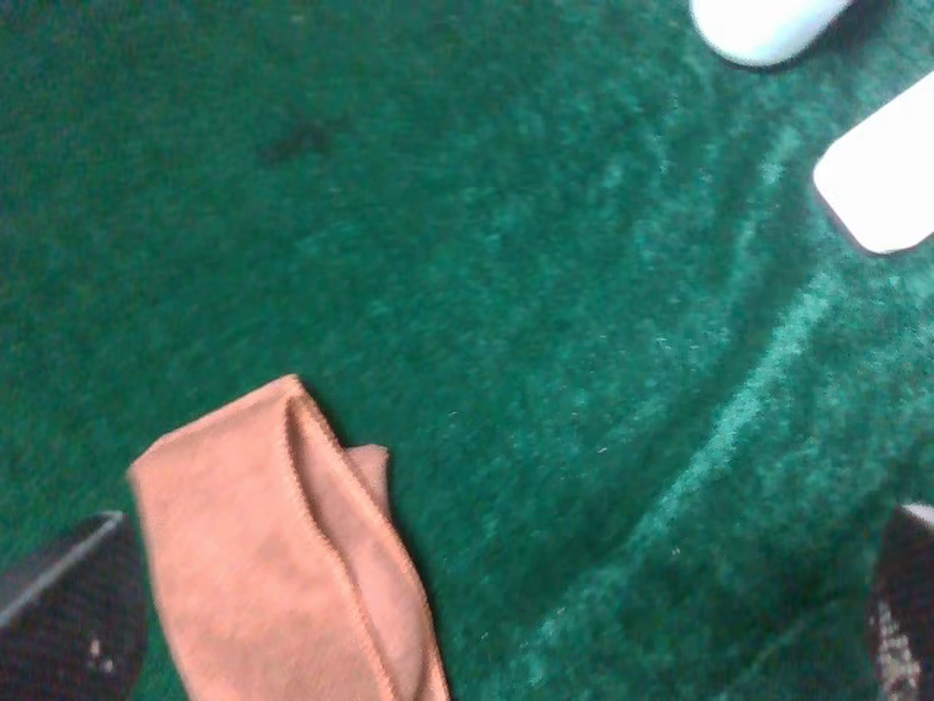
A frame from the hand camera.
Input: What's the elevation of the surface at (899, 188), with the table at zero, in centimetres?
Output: 2.0
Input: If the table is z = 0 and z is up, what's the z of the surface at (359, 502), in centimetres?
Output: 2.3
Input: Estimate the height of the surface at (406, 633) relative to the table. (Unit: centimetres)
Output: 2.7
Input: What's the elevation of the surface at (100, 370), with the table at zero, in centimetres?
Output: 0.0
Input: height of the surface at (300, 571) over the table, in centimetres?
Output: 2.5
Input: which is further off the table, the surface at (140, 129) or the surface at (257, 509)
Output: surface at (257, 509)
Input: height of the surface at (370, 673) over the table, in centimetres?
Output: 3.6
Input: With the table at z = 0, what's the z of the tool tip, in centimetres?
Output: 27.3
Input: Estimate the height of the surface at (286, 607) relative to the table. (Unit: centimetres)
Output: 2.6
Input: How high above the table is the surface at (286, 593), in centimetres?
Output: 2.5
